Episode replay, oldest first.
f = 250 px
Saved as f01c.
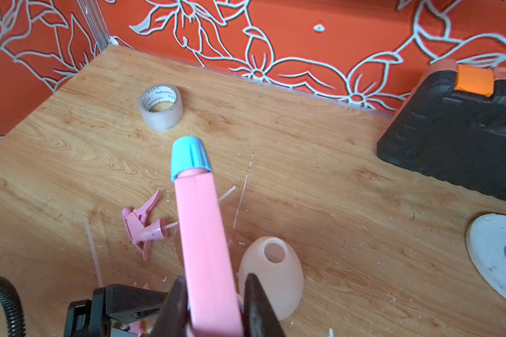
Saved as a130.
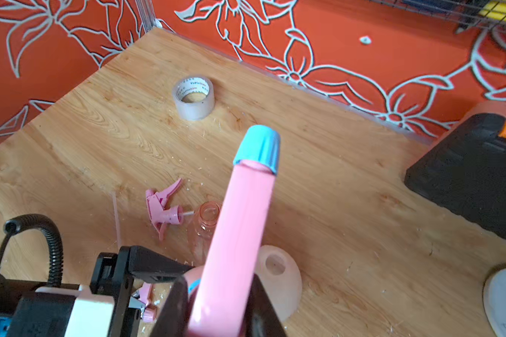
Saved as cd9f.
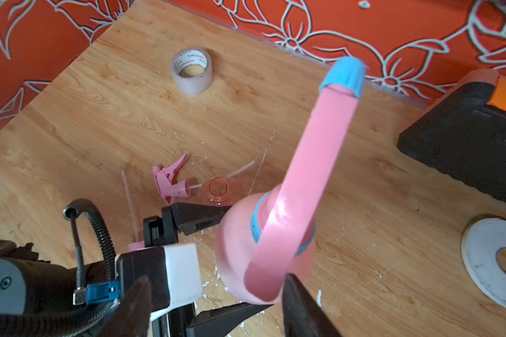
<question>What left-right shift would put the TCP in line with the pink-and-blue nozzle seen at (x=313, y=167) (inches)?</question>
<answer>Right by 1.4 inches</answer>
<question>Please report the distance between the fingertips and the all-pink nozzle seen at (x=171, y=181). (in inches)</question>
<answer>15.5 inches</answer>
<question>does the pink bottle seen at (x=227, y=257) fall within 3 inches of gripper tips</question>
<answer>No</answer>
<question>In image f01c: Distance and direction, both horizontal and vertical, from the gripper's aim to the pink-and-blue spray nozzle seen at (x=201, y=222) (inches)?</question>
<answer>Left by 0.3 inches; up by 1.0 inches</answer>
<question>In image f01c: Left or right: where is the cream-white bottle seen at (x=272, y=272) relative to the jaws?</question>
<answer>Right</answer>
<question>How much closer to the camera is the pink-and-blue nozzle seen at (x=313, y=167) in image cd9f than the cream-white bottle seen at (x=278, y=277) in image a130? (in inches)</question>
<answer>6.6 inches</answer>
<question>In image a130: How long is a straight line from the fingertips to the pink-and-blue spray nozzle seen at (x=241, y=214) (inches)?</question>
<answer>1.4 inches</answer>
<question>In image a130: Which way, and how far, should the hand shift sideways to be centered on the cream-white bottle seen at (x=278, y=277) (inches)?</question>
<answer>Right by 2.4 inches</answer>
